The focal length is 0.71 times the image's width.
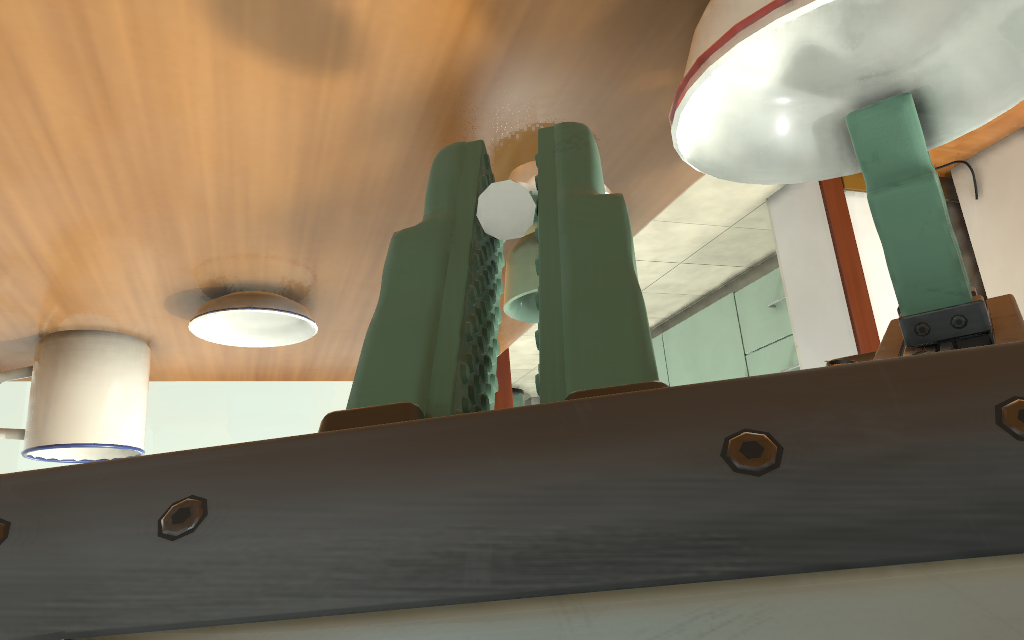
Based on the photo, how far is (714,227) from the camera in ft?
7.629

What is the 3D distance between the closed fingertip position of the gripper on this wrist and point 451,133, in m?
0.189

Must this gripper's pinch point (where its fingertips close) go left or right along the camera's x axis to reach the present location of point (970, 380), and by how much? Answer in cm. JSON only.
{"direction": "right", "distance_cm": 3.6}

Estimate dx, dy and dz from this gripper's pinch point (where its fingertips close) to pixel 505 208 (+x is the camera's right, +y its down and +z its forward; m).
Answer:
(-0.003, 0.011, -0.028)

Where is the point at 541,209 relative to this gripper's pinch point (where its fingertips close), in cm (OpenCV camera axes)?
(0.3, 1.1, -3.0)

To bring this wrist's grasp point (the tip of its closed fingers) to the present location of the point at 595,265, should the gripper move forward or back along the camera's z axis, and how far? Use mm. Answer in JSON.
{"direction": "back", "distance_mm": 46}

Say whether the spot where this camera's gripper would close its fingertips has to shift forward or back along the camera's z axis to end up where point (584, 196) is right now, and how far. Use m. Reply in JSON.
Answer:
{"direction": "back", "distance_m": 0.032}

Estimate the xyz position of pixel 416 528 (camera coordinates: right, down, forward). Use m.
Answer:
(-0.008, 0.017, 0.061)

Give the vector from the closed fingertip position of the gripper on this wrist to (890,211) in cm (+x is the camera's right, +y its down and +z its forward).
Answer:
(12.7, -0.8, 10.1)

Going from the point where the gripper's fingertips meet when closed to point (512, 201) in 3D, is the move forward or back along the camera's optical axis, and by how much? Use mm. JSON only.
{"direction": "back", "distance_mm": 28}

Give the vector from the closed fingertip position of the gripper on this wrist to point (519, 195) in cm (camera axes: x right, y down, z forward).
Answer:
(0.0, 0.9, -2.9)

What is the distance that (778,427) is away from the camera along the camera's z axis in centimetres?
6.1

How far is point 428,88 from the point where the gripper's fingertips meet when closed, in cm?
16.3

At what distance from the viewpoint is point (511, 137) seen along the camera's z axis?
336 mm

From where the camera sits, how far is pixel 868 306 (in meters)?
1.851

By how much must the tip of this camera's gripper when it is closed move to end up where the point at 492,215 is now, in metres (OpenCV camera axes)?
(-0.005, 0.012, -0.028)

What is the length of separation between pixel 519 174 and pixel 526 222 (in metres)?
0.088

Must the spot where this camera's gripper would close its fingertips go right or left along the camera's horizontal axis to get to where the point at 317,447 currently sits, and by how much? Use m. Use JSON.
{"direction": "left", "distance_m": 0.020}
